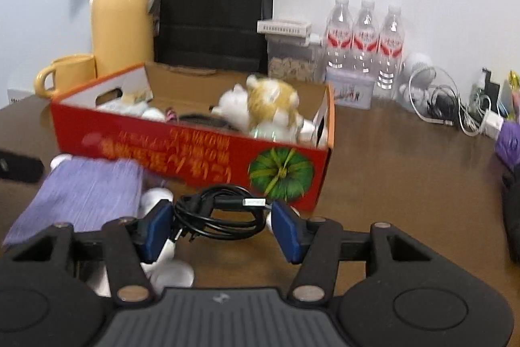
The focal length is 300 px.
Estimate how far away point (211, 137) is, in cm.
26.5
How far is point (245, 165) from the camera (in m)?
0.266
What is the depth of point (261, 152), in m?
0.255
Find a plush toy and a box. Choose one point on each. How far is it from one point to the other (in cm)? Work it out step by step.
Plush toy: at (274, 118), depth ~ 31.3 cm
Box: at (352, 87), depth ~ 55.2 cm
Offset across the image ~ 21.9 cm
Depth offset = 55.2 - 31.3 = 23.9 cm
Distance = sqrt(offset across the image**2 + depth offset**2) = sqrt(21.9**2 + 23.9**2) = 32.4 cm
